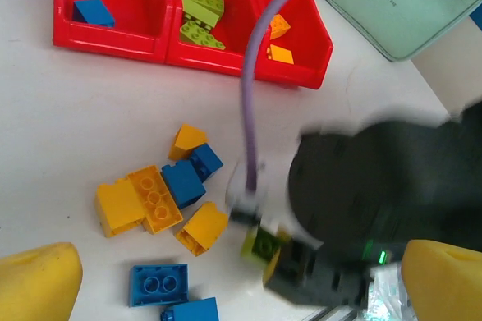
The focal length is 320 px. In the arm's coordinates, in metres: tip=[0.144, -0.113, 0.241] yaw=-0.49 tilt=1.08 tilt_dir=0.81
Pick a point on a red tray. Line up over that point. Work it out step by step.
Red tray: pixel (107, 44)
Going straight down, the gripper lands at: (120, 314)
Offset right in the image ≈ -0.067 m
Offset up in the image ≈ 0.262 m
Image right, in the arm's axes = (cos(yaw), sin(yaw)) = (cos(-0.49), sin(-0.49)) = (0.882, -0.471)
Image up, in the arm's axes = (-sin(yaw), cos(yaw)) = (0.471, 0.882)
Move = offset right × image right + offset up × image up = -0.067 × (0.882, -0.471) + 0.262 × (0.471, 0.882) = (0.064, 0.263) m
Target = tip + move = (0.144, -0.113) + (0.064, 0.263) = (0.208, 0.150) m
Length of the move = √(0.064² + 0.263²) = 0.271 m
Lined up to begin with (within 0.02 m)? 0.271 ≥ 0.02, so no
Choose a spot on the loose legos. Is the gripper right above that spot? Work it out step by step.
Loose legos: pixel (164, 196)
Going straight down, the gripper lands at: (120, 314)
Offset right in the image ≈ 0.020 m
Offset up in the image ≈ 0.100 m
Image right, in the arm's axes = (cos(yaw), sin(yaw)) = (cos(-0.49), sin(-0.49)) = (0.882, -0.471)
Image up, in the arm's axes = (-sin(yaw), cos(yaw)) = (0.471, 0.882)
Move = offset right × image right + offset up × image up = 0.020 × (0.882, -0.471) + 0.100 × (0.471, 0.882) = (0.065, 0.079) m
Target = tip + move = (0.144, -0.113) + (0.065, 0.079) = (0.209, -0.034) m
Length of the move = √(0.065² + 0.079²) = 0.102 m
Lined up (within 0.02 m)? 0.102 ≥ 0.02, so no
